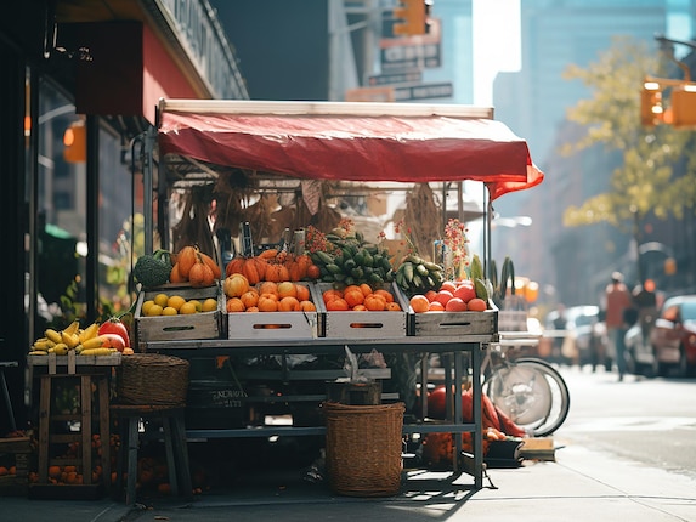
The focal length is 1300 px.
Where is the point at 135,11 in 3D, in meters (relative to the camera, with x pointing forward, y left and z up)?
(11.78, 1.93, 2.27)

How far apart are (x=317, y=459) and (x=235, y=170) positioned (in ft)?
10.6

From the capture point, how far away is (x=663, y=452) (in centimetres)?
1251

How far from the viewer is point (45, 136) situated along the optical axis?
67.5 meters

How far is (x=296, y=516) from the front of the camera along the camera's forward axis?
8050 mm

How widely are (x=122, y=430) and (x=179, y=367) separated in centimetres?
61

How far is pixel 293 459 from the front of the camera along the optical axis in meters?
11.7

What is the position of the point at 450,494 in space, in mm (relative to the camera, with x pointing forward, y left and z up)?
(9221, -727, -1665)

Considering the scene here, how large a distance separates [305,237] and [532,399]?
3.79 m

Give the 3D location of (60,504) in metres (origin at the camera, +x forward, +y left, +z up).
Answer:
(8.53, 1.89, -1.60)

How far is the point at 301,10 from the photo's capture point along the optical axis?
34167 mm

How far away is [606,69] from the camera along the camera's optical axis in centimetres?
5083

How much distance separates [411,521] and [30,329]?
530 cm

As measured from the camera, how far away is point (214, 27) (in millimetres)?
16952

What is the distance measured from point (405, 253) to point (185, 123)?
2768mm

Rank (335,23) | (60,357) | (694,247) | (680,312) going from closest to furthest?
(60,357), (680,312), (335,23), (694,247)

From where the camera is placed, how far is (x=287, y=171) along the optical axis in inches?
390

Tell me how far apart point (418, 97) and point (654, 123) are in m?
9.63

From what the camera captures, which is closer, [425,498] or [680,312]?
[425,498]

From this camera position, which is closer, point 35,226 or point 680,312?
point 35,226

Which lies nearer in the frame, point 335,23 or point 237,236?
point 237,236

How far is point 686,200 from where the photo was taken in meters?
49.6

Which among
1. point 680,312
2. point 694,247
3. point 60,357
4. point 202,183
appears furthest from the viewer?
point 694,247
